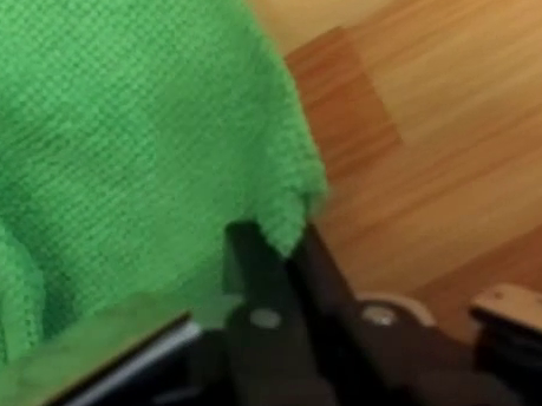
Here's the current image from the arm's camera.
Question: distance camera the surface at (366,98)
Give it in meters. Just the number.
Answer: 0.189

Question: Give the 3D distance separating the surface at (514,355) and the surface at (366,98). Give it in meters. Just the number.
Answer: 0.077

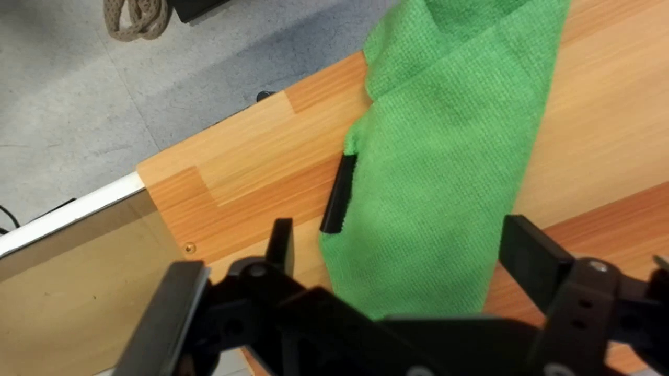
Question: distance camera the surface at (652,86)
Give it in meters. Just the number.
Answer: 0.206

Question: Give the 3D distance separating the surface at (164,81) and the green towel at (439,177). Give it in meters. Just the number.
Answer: 0.793

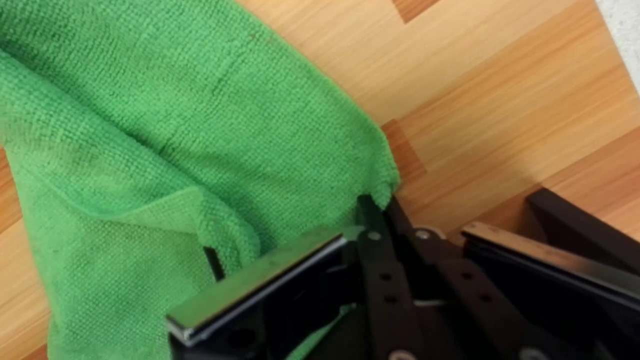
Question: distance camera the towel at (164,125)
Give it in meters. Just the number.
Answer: 0.163

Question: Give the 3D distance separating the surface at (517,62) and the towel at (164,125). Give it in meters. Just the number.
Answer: 0.153

